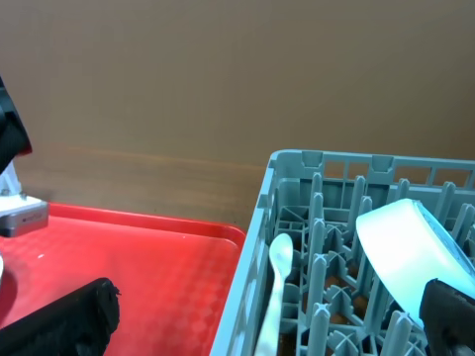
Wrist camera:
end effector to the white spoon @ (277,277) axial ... 6.3 in.
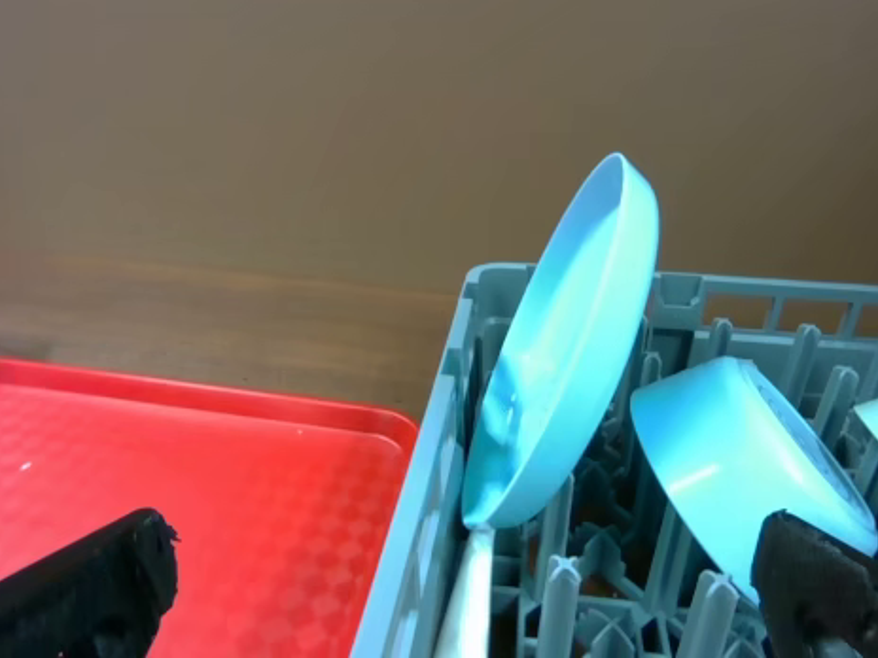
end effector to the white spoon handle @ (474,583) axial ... 4.6 in.
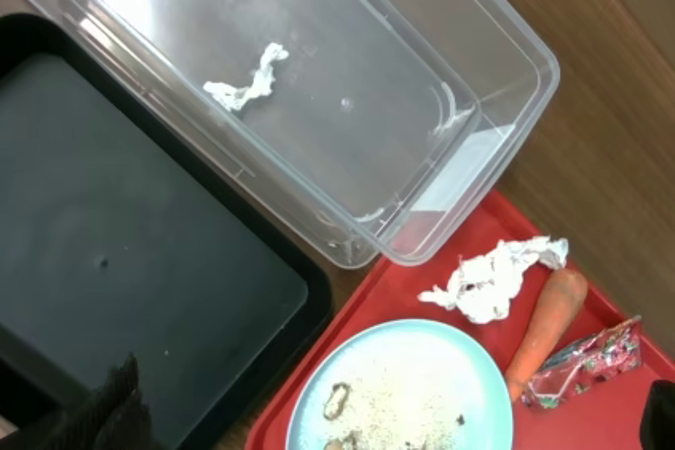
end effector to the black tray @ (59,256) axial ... 8.7 in.
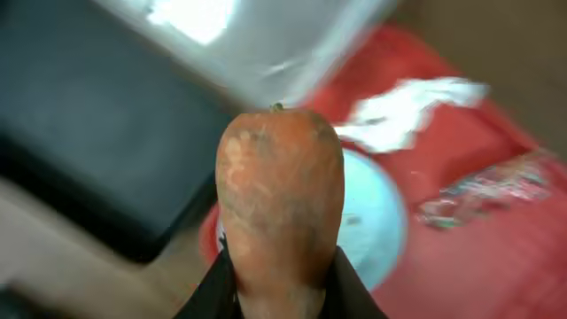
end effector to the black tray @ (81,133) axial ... 7.8 in.
